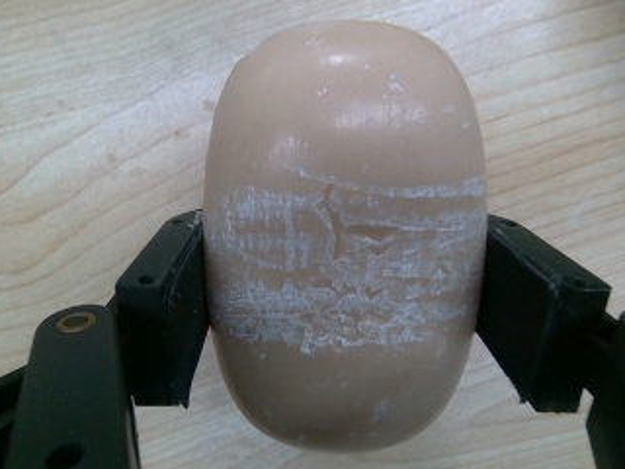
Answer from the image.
Prompt: Need depth of the beige soap bar @ (344, 235) from the camera. Answer in centimeters. Digits only.
Response: 6.6

Prompt: Which is farther from the spot the photo was taken from, point (227, 290) or point (0, 151)?
Response: point (0, 151)

Prompt: Depth check: which is nearer the camera, point (237, 163) or point (124, 149)?
Response: point (237, 163)

Prompt: Point (569, 378) and point (12, 159): which one is nearer to the camera?
Response: point (569, 378)

Prompt: Along the viewing direction, how far away is point (209, 417) in centimeters? Digits only.
Response: 13.7

